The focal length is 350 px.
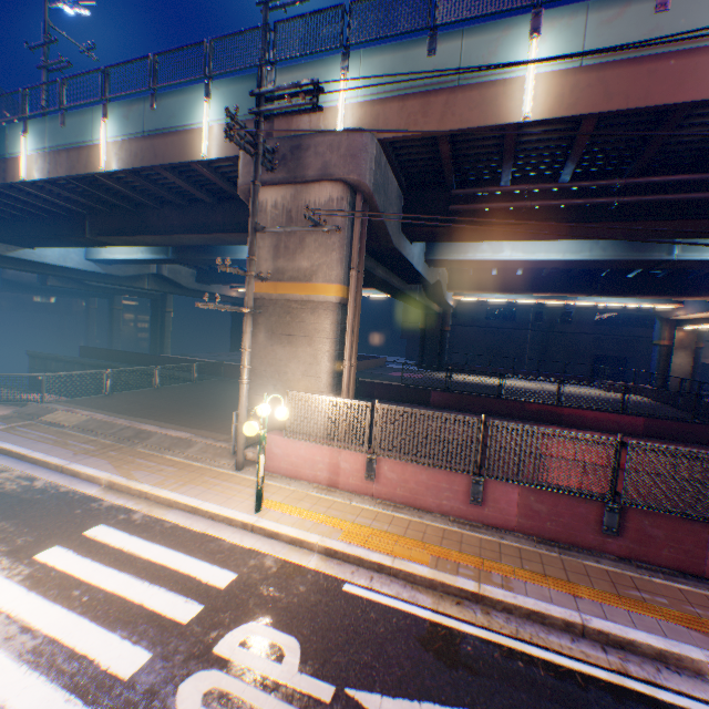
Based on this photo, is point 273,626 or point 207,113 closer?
point 273,626

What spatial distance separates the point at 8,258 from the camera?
24.2 metres

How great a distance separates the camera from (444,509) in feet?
25.1

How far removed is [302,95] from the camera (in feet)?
25.7

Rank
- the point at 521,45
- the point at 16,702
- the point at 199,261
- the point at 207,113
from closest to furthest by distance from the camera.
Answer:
the point at 16,702
the point at 521,45
the point at 207,113
the point at 199,261

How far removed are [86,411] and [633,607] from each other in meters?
15.7

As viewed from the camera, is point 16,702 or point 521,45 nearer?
point 16,702

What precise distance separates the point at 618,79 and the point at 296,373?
10658 millimetres

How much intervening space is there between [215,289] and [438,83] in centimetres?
3609

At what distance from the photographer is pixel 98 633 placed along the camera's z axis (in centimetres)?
447

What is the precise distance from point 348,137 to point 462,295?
26355 mm

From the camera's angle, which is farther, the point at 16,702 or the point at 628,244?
the point at 628,244

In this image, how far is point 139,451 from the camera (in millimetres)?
9992

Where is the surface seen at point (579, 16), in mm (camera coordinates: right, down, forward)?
(5286, -7936, 8312)

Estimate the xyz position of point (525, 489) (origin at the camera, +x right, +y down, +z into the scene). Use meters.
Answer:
(3.42, 2.69, 7.08)

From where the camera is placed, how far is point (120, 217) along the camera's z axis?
1852cm

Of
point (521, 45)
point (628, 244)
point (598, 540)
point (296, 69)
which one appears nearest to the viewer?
point (598, 540)

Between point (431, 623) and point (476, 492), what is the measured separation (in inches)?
113

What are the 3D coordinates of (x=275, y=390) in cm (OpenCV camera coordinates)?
(-241, 109, 1078)

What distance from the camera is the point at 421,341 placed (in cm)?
4000

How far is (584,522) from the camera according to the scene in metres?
6.75

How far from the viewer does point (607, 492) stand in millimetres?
6445

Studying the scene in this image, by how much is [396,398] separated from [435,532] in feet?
39.5
